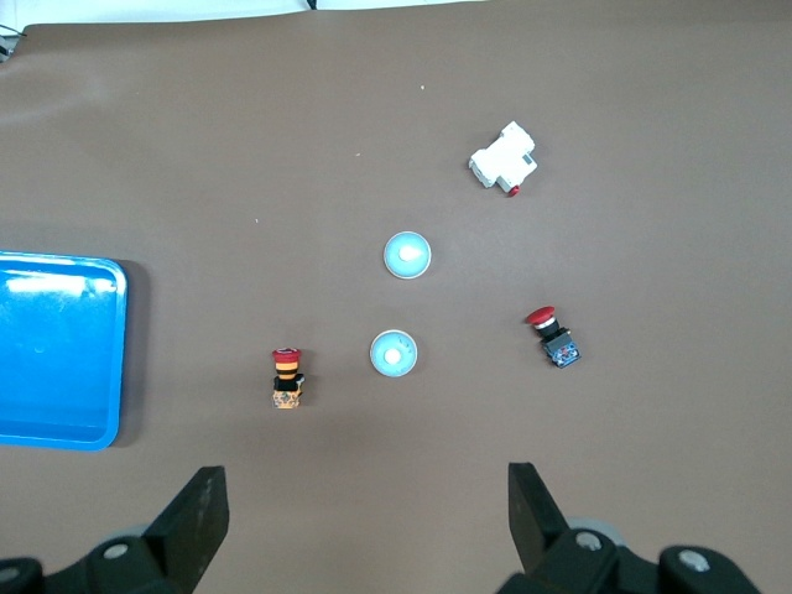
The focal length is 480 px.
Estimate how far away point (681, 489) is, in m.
0.65
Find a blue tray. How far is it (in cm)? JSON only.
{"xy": [62, 302], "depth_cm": 67.3}
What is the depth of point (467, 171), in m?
0.66
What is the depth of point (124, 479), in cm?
67.9
